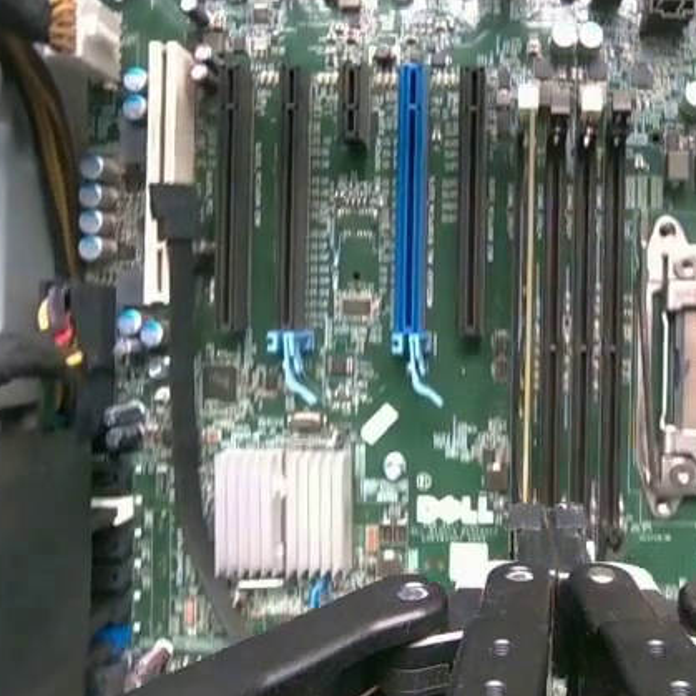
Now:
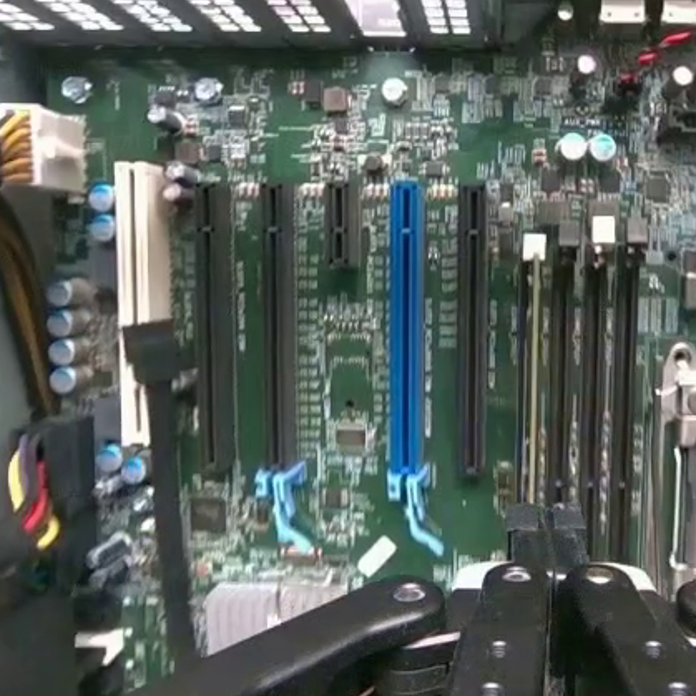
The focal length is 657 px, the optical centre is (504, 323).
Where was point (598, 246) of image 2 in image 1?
[587, 116]
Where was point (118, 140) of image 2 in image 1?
[151, 34]
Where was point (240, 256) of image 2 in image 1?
[258, 138]
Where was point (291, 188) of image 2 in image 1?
[307, 74]
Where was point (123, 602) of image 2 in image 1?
[135, 469]
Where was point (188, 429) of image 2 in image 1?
[204, 301]
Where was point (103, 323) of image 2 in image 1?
[130, 199]
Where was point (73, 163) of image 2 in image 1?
[111, 49]
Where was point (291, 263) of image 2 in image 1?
[306, 141]
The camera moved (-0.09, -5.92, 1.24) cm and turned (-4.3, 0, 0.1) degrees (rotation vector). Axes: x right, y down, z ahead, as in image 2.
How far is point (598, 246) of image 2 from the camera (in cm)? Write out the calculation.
Same point in image 1: (587, 116)
Lens distortion: small
Without the rotation = (587, 116) rotated by (4.3, 0, -0.1) degrees = (589, 60)
Disparity in y = 60 - 246 = -186 px
Pixels from centre = 60 - 323 = -263 px
Depth = (focal length * move down - pixels from centre * move ahead) / disparity = (657 * (-5.92) - (-263) * 1.24) / (-186) = (-3889.44 - (-326.12)) / (-186) = -3563.32 / (-186) = 19.2 cm
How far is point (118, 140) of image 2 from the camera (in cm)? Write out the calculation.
Same point in image 1: (151, 34)
Lens distortion: small
Without the rotation = (151, 34) rotated by (4.3, 0, -0.1) degrees = (137, -26)
Disparity in y = -26 - 140 = -166 px
Pixels from centre = -26 - 323 = -349 px
Depth = (focal length * move down - pixels from centre * move ahead) / disparity = (657 * (-5.92) - (-349) * 1.24) / (-166) = (-3889.44 - (-432.76)) / (-166) = -3456.68 / (-166) = 20.8 cm
